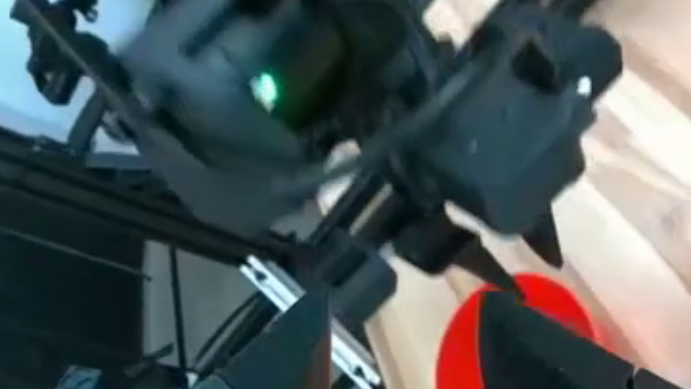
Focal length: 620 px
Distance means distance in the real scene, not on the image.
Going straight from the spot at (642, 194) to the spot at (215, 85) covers 30.4 centimeters.
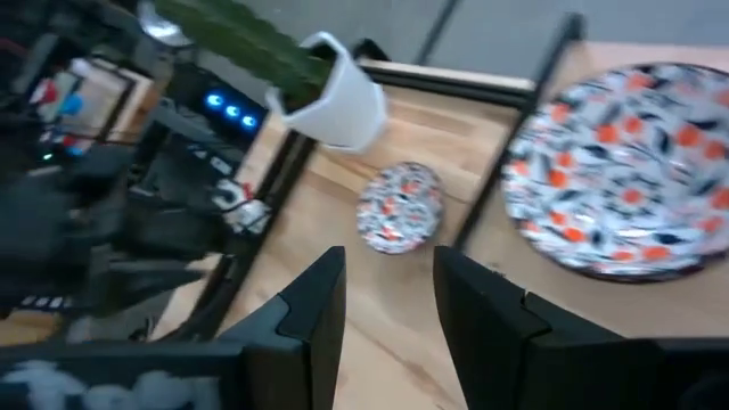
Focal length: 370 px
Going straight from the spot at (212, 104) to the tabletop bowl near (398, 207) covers 183.8 centimeters.
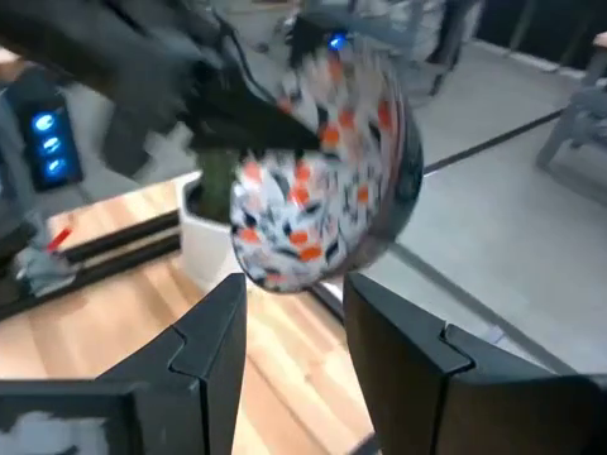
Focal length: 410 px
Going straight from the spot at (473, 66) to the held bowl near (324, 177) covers 524.0 centimeters.
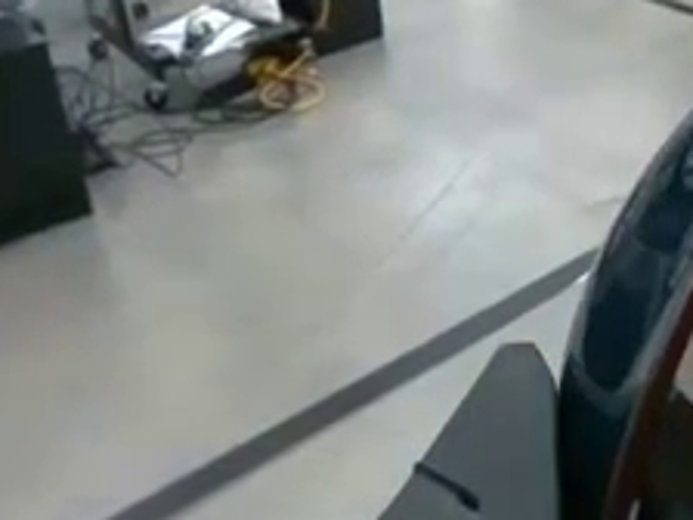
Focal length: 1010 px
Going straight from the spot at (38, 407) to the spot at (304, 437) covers 66.0 centimeters.
